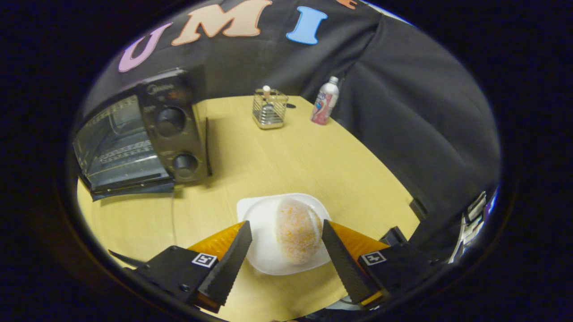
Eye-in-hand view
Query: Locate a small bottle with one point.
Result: x=325, y=100
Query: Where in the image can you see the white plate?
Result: x=262, y=214
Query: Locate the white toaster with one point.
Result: I can't find the white toaster in this picture.
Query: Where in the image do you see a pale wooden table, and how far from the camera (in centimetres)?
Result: x=286, y=157, 33.0cm
